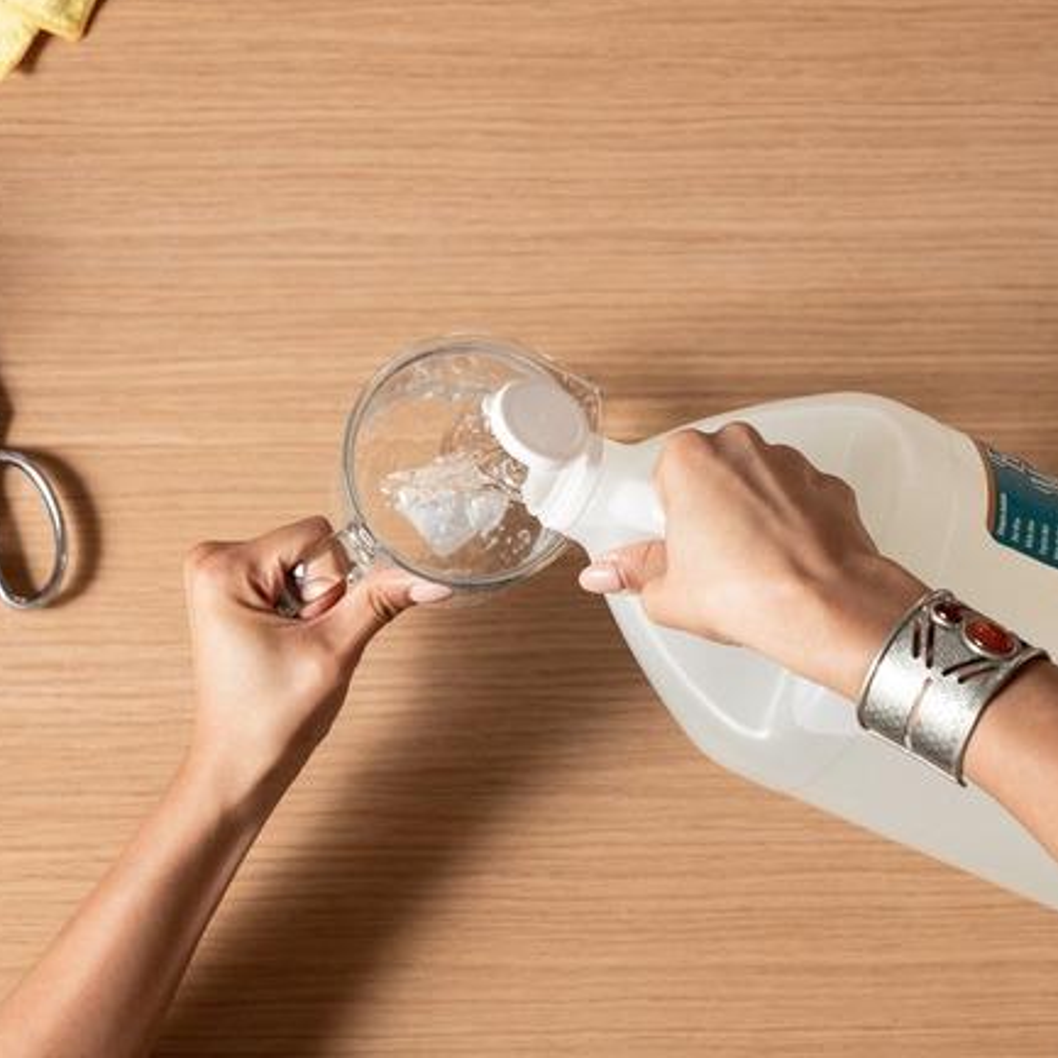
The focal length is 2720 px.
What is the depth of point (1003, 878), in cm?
111.9
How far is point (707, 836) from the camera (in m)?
1.140
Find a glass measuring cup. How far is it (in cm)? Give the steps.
Location: (438, 472)
Edge pixels: (294, 612), (514, 345)
Span in the image = √((514 - 294)² + (612 - 345)²) = 346 px
Physical span ≈ 13.3 cm
Depth = focal length × physical span / span in the image = 2720 × 13.3 / 346 = 104.6 cm
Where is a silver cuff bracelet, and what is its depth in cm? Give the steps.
Location: (939, 680)
Edge pixels: (895, 744), (985, 616)
Span in the image = √((985 - 895)² + (744 - 616)²) = 156 px
Physical span ≈ 5.3 cm
Depth = focal length × physical span / span in the image = 2720 × 5.3 / 156 = 92.4 cm
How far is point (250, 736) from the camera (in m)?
1.084
